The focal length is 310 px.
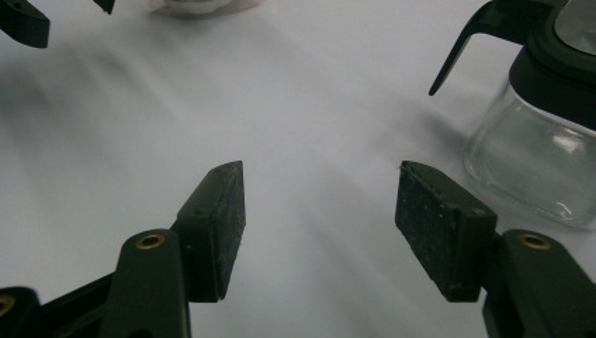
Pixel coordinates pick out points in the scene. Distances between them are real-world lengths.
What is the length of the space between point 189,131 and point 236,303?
12.5cm

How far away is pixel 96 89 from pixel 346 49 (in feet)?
0.70

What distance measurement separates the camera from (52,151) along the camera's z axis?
0.23m

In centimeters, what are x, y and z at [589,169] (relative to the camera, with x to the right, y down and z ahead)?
(15.9, 0.1, 16.5)

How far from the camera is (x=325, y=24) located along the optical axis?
0.26m

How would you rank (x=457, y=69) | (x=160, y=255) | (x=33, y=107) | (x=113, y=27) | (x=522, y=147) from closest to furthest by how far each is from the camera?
(x=160, y=255), (x=522, y=147), (x=457, y=69), (x=33, y=107), (x=113, y=27)

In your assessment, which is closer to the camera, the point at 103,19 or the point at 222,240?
the point at 222,240

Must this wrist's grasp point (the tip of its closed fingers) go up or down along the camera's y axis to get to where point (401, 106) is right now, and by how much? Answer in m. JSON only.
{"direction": "up", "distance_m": 0.048}

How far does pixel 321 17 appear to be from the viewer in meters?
0.26

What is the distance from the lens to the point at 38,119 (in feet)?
0.83

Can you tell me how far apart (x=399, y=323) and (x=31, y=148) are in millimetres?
287

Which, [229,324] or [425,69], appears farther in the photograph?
[425,69]

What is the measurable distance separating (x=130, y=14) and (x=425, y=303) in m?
0.36

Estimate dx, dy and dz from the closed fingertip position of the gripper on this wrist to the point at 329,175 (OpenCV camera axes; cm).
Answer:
(1.1, -0.2, 7.5)

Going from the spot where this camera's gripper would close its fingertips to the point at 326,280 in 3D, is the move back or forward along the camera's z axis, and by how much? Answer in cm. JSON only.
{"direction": "forward", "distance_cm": 4.5}

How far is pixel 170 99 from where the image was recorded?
0.24 meters

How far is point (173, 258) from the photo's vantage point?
0.203ft

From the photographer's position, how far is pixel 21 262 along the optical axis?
190 mm

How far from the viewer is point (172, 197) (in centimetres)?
19.6

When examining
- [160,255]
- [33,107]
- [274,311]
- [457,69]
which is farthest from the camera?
[33,107]

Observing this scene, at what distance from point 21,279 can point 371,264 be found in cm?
20.9

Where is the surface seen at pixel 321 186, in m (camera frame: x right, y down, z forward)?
(0.014, 0.011, 0.185)

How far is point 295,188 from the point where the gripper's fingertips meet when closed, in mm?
75

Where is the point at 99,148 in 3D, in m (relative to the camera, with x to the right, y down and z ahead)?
(-0.148, -0.015, 0.227)

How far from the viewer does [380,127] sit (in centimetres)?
19.9

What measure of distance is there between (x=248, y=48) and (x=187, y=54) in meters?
0.06

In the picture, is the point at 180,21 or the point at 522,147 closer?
the point at 522,147
